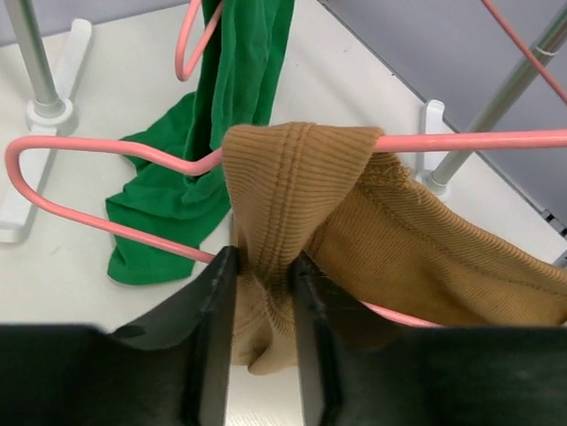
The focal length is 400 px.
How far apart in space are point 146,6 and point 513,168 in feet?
2.262

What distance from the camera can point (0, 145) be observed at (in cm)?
48.8

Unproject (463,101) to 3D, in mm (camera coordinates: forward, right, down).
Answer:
(731, 328, -204)

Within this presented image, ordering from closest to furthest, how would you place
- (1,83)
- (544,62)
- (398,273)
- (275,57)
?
(398,273)
(544,62)
(275,57)
(1,83)

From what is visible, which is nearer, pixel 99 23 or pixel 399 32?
pixel 99 23

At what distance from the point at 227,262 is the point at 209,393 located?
54mm

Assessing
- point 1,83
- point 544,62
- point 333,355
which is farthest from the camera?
point 1,83

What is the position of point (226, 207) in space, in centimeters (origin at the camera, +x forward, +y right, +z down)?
(49.9, -7.2, -0.6)

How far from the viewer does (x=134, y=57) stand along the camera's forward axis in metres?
0.614

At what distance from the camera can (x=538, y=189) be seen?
2.234 feet

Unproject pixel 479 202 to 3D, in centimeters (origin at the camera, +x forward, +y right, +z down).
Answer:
(61.9, 30.0, -1.6)

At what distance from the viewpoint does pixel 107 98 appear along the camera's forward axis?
56.2 cm

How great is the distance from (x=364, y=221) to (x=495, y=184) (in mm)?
579

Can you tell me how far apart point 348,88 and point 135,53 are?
1.159 ft

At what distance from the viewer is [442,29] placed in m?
0.703

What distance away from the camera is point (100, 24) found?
636 mm

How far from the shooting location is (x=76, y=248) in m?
0.444

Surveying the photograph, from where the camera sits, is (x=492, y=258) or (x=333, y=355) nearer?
(x=333, y=355)

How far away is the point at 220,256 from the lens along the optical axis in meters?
0.135

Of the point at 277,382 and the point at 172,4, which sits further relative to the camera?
the point at 172,4

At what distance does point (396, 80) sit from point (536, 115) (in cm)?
23.4

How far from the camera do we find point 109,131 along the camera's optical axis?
534mm

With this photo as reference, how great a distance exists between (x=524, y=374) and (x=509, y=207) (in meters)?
0.681
